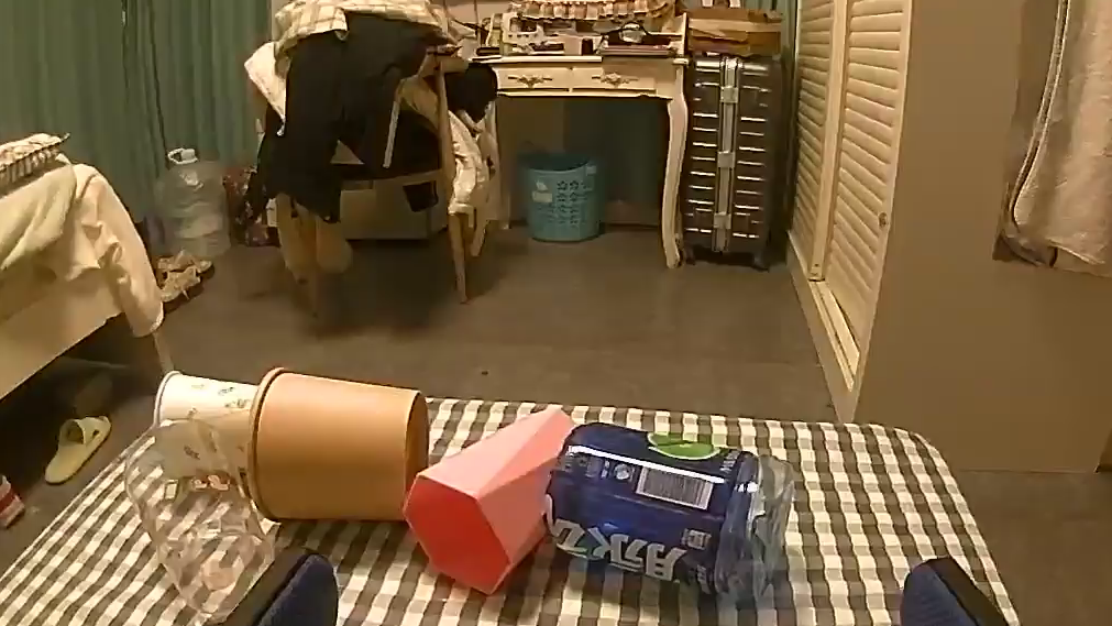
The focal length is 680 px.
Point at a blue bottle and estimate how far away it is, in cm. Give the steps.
Position in the image: (662, 507)
Opposite edges: (549, 483), (784, 534)
Apparent size = √((784 − 549)² + (534 − 483)²) = 240 px
True size ≈ 11.6 cm
Distance from the camera = focal length × true size ÷ apparent size = 680 × 11.6 ÷ 240 = 32.9 cm
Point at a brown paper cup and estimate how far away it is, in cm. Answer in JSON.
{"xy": [332, 448], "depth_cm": 33.1}
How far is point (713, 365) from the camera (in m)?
1.698
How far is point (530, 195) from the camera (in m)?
2.498
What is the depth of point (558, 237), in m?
2.541
